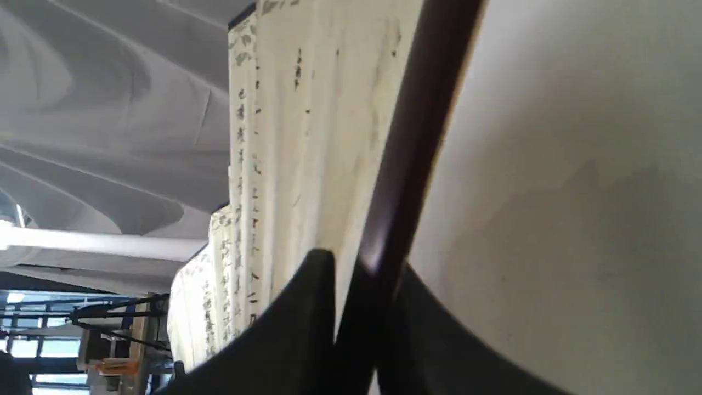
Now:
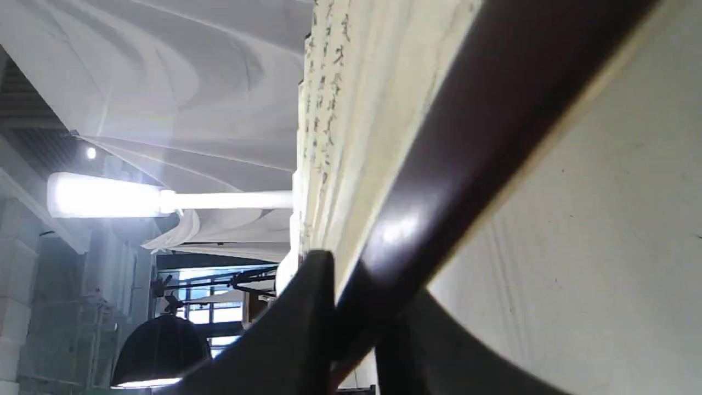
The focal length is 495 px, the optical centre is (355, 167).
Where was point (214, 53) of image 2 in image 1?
[96, 57]
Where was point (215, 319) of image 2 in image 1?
[43, 353]
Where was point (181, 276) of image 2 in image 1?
[9, 298]
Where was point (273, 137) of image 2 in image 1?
[151, 159]
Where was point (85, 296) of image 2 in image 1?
out of view
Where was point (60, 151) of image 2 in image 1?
out of view
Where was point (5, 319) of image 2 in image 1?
out of view
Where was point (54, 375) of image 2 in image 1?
out of view
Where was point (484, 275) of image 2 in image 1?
hidden
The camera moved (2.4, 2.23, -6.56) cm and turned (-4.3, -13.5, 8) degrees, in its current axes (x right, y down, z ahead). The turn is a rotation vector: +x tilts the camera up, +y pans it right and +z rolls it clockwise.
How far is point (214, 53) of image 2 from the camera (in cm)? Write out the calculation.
Same point in image 1: (96, 57)
Lens distortion: small
With the camera's turn undone = (96, 57) rotated by (4.3, 13.5, -8) degrees = (214, 56)
Disparity in y = 56 − 53 = 3 px, too small to triangulate
Estimated depth ≈ 159.5 cm
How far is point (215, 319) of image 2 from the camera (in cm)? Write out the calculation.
Same point in image 1: (43, 353)
Lens distortion: small
With the camera's turn undone = (43, 353) rotated by (4.3, 13.5, -8) degrees = (214, 324)
Disparity in y = 324 − 319 = 5 px, too small to triangulate
Estimated depth ≈ 433.9 cm
